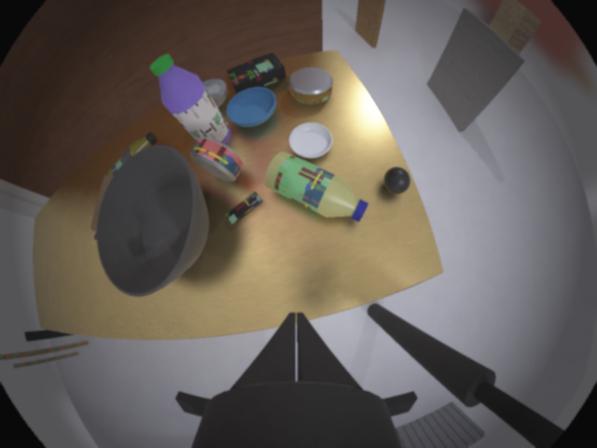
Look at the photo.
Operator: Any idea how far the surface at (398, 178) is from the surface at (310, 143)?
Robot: 6.2 inches
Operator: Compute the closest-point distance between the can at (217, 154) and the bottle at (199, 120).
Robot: 0.6 inches
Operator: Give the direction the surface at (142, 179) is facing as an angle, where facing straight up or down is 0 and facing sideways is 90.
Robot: 70°
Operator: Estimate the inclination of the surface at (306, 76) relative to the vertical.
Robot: 90°
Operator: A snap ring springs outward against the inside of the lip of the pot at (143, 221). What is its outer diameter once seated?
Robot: 8.7 inches
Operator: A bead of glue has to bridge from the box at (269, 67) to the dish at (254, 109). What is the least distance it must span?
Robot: 0.8 inches
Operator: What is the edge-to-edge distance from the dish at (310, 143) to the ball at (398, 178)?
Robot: 3.8 inches
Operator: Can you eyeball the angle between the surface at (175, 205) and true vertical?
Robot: 90°
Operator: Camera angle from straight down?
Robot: 12°
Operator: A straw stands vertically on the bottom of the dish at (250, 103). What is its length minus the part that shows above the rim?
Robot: 0.9 inches
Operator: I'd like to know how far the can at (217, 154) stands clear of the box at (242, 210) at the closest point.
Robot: 1.3 inches
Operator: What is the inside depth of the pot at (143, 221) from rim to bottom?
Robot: 3.7 inches
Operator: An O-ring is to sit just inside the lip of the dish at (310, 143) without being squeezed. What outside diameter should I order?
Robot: 2.7 inches
